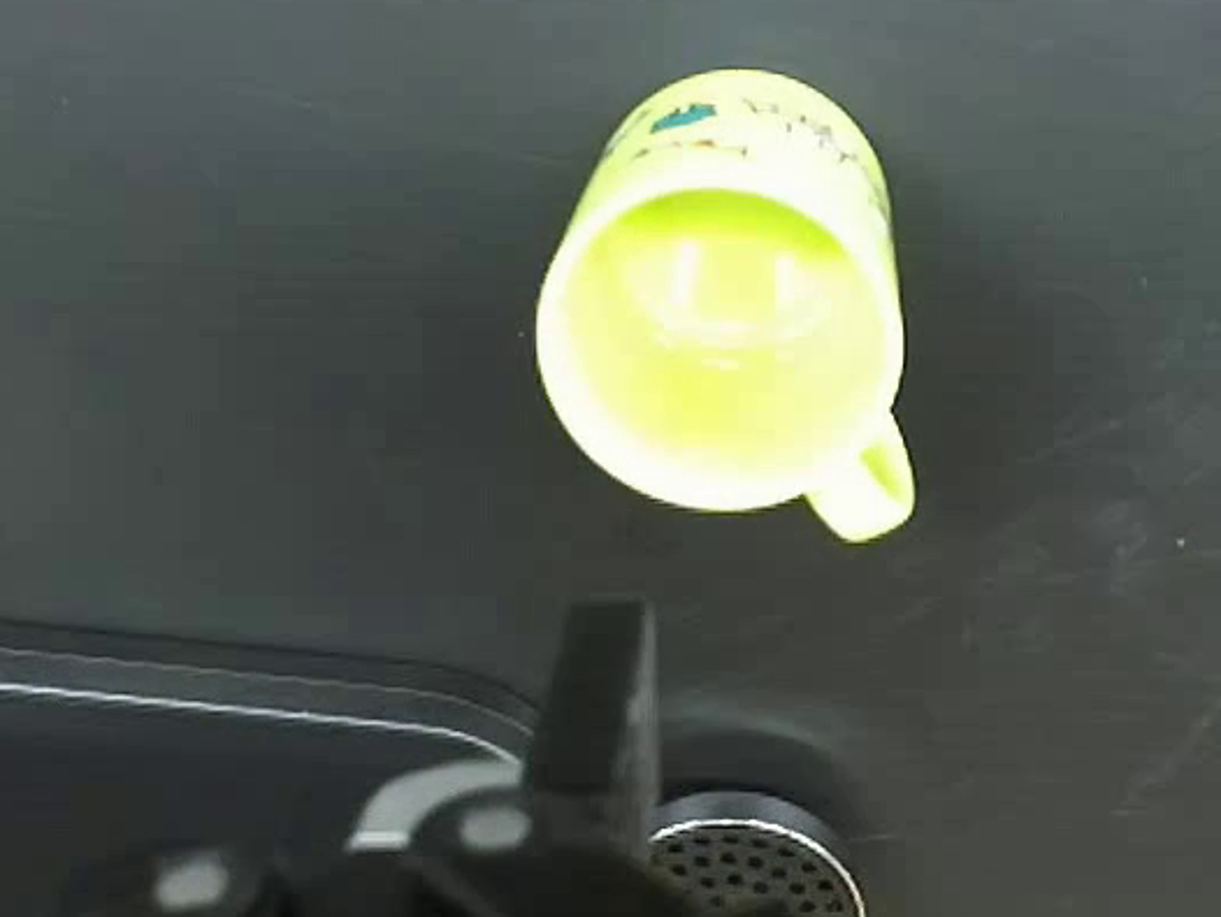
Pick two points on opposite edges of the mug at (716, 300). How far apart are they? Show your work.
True size ≈ 11.6 cm
Edge pixels: (704, 73), (729, 511)
Size in the image = √((729 - 704)² + (511 - 73)²) = 439 px
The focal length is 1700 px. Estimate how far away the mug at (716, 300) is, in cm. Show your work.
Distance from the camera = focal length · true size / size in the image = 1700 · 11.6 / 439 = 44.9 cm
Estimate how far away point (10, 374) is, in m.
0.512
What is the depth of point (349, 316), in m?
0.501
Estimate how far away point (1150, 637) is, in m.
0.549
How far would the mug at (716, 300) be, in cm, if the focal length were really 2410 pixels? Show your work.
Distance from the camera = focal length · true size / size in the image = 2410 · 11.6 / 439 = 63.7 cm
